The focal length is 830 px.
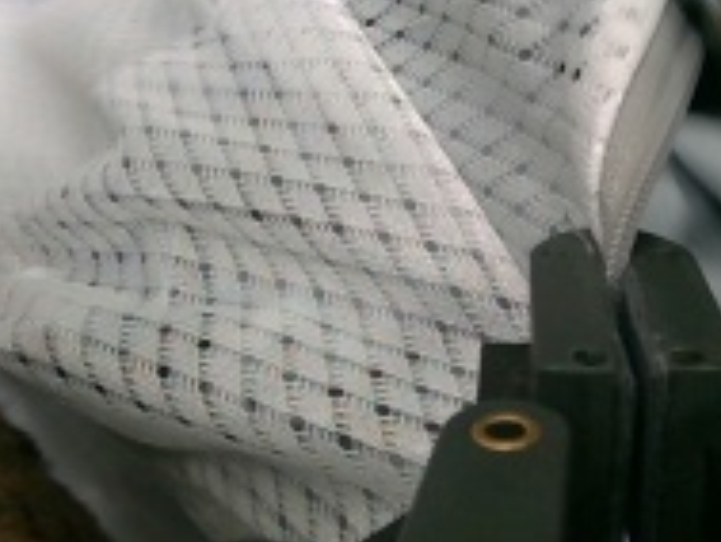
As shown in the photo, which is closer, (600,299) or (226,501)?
(600,299)

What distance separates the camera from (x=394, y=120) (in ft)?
0.436

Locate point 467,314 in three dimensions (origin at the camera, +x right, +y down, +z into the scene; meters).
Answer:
(0.016, 0.006, 0.119)

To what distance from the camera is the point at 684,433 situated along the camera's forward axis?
72 mm

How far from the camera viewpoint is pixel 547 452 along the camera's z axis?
6.5cm

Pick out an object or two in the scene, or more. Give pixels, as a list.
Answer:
- mesh bag (288, 219)

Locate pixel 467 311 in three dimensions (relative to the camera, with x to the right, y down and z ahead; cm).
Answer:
(1.6, 0.6, 11.9)

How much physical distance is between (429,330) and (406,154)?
0.028 meters

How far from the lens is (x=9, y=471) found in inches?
5.99

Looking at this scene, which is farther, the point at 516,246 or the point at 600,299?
the point at 516,246

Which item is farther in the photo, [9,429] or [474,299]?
[9,429]

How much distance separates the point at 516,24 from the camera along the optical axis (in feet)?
0.453

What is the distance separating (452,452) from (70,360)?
92 mm

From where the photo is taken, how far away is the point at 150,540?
0.172 meters

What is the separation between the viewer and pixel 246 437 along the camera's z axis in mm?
123

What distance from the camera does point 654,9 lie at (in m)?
0.126

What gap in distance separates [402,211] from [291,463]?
4.0 centimetres

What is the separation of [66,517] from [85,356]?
0.035 metres
